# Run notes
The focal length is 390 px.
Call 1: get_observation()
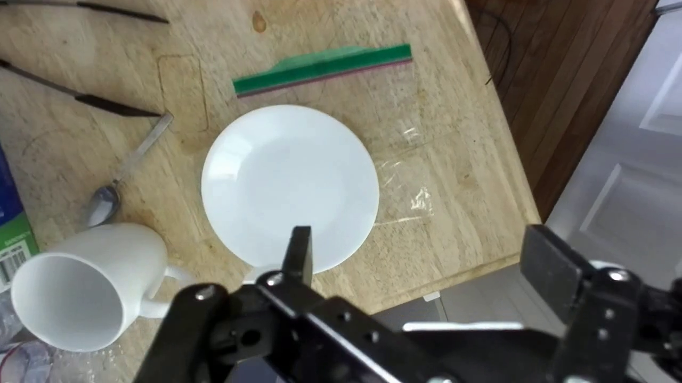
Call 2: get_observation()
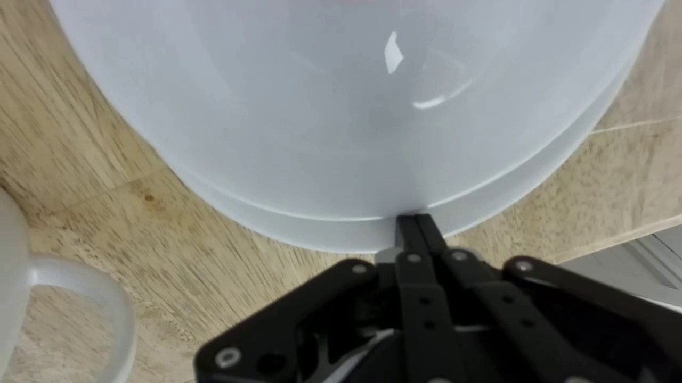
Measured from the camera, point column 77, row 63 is 12.7 centimeters away.
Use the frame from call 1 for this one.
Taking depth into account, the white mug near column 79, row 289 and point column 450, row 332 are 39.3 centimeters apart.
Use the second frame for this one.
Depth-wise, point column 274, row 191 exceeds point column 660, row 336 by 6.2 centimeters.
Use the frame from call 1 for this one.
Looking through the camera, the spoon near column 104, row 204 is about 39.9 centimeters away.
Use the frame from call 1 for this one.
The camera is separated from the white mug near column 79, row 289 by 37.1 centimeters.
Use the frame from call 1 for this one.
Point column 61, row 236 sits 42.8 centimeters from the camera.
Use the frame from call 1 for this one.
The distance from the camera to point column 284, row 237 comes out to 40.1 centimeters.
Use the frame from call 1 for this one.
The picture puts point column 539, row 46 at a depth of 121.5 centimeters.
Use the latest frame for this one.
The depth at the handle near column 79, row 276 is 14.7 centimeters.
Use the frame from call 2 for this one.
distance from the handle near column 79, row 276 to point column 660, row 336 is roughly 18.1 centimeters
